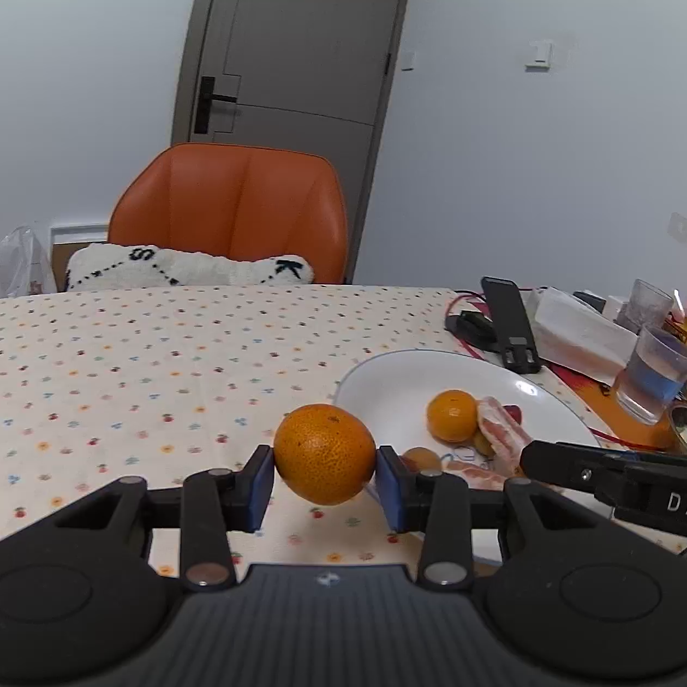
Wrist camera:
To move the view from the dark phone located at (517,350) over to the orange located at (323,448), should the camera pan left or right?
Left
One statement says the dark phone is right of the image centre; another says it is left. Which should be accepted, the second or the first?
The first
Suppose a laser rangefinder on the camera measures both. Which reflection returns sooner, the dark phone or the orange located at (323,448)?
The orange
